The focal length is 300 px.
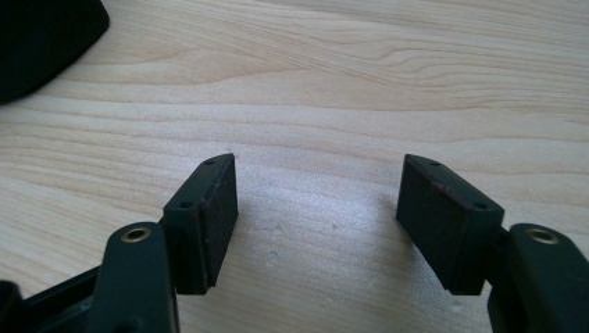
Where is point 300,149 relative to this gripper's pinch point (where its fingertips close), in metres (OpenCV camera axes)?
(-0.006, -0.013, 0.006)

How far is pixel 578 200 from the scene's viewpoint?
0.355 ft

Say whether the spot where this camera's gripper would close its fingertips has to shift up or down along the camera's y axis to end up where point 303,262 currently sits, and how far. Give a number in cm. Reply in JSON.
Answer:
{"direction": "down", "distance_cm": 2.5}

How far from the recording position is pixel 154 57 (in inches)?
5.66

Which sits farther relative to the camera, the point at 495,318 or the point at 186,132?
the point at 186,132

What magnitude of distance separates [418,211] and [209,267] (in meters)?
0.055

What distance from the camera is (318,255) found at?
9.8cm

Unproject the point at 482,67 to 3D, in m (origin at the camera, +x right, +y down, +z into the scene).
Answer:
(0.089, -0.047, 0.141)

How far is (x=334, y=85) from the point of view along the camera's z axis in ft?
0.443

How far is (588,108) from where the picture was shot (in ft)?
0.424

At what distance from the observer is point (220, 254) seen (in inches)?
2.99

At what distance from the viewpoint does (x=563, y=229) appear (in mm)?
103

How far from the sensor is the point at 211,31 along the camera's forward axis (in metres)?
0.153

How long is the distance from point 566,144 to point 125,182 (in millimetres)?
172

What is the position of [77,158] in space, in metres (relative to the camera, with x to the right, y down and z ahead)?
(-0.084, -0.003, 0.116)

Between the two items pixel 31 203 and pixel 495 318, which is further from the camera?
pixel 31 203

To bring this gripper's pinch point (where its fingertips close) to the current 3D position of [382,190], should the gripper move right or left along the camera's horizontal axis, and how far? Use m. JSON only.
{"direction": "right", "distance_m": 0.023}

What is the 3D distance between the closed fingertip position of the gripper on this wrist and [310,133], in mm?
22

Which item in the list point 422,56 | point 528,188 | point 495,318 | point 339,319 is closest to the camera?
point 495,318

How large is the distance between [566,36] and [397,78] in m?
0.095

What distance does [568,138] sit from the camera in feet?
0.399

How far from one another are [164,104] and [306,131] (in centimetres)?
6.2

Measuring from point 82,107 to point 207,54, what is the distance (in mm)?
59

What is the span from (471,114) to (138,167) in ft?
0.450

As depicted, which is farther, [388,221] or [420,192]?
[388,221]

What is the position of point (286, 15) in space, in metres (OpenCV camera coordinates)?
(-0.004, -0.079, 0.159)

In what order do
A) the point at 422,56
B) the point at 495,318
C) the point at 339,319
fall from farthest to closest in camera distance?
the point at 422,56
the point at 339,319
the point at 495,318
